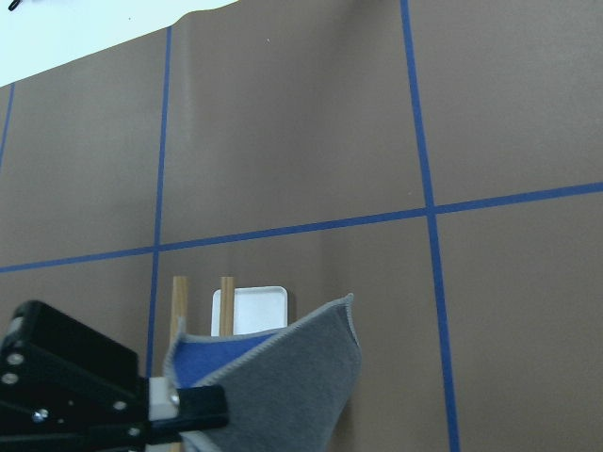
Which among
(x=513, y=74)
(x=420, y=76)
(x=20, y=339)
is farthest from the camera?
(x=420, y=76)

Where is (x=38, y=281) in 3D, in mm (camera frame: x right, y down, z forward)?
(-450, 96, 740)

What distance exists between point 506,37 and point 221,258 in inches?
18.21

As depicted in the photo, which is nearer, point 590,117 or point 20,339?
point 20,339

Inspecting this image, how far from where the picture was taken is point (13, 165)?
844 millimetres

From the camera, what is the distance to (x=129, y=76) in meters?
0.78

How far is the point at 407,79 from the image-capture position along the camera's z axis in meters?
0.57

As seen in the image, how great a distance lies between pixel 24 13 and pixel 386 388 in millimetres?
1233

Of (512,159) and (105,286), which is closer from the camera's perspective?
(512,159)

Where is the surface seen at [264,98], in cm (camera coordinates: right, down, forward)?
(-5.7, -18.8, 65.0)

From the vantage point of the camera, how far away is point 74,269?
0.71 metres

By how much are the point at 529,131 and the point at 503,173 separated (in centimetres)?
5.7

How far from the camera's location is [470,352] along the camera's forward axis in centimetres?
46.2

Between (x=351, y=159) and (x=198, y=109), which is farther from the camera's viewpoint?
(x=198, y=109)

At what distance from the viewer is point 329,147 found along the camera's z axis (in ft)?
1.93

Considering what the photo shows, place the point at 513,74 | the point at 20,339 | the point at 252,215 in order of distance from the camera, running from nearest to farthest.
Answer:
the point at 20,339, the point at 513,74, the point at 252,215

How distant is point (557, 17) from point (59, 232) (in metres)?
0.80

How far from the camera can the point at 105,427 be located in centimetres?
19.3

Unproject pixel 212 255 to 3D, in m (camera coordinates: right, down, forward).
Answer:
(-0.128, 0.044, 0.619)

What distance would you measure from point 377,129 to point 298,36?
209 millimetres

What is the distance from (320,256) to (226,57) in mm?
370

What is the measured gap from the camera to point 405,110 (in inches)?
21.97

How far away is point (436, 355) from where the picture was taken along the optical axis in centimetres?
47.5
